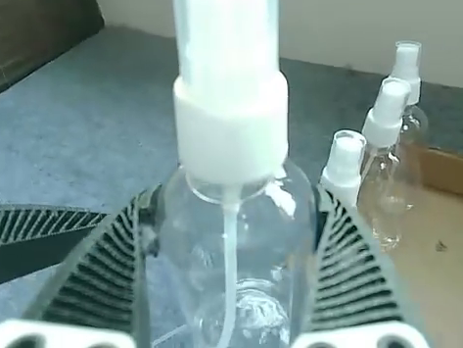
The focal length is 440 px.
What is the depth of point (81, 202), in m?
0.444
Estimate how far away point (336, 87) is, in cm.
52.2
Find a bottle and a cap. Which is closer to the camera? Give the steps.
Bottle: at (236, 215), depth ~ 10.0 cm
Cap: at (406, 69), depth ~ 29.8 cm
Compare the depths: 10.0 < 29.8
Closer to the camera: bottle
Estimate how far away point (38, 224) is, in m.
0.164
